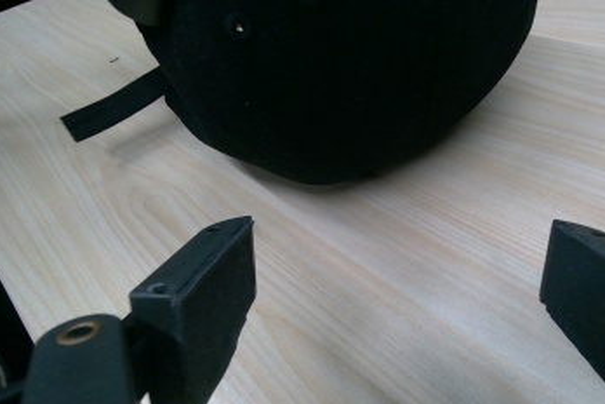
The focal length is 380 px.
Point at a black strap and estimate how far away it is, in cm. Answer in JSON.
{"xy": [110, 108], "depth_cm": 22.1}
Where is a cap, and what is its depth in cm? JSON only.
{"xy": [341, 79], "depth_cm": 13.3}
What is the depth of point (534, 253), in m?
0.146
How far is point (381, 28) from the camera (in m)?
0.125
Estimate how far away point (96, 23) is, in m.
0.409
